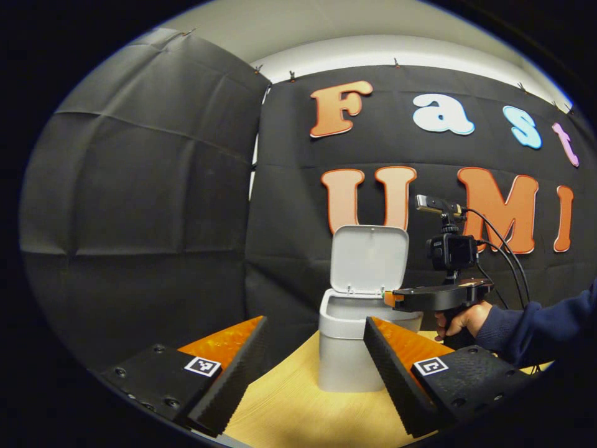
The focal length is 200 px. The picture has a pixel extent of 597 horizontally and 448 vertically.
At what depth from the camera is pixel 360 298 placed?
51.4 cm

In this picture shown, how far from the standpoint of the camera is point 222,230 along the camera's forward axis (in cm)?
72.7

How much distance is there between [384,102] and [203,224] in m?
0.922

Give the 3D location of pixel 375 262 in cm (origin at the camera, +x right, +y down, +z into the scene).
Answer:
(21.2, 12.0, 50.8)

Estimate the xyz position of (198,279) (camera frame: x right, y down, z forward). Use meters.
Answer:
(-0.360, 0.220, 0.618)

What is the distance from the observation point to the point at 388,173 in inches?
24.39

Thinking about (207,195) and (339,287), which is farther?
(207,195)

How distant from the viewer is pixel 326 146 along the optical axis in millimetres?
774

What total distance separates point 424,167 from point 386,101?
0.394 metres

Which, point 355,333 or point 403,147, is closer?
point 355,333

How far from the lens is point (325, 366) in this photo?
0.352m

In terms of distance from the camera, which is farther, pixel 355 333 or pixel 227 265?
pixel 227 265

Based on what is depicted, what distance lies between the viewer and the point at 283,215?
799 mm

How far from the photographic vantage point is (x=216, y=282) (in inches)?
27.04

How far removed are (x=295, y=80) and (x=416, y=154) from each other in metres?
0.861

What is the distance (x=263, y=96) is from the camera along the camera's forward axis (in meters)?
0.873

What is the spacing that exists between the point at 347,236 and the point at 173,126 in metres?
0.701

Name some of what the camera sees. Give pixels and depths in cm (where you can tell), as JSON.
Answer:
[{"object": "light wood-grain tabletop", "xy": [290, 399]}, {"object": "pale grey plastic desktop bin", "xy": [347, 354], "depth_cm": 33.3}]
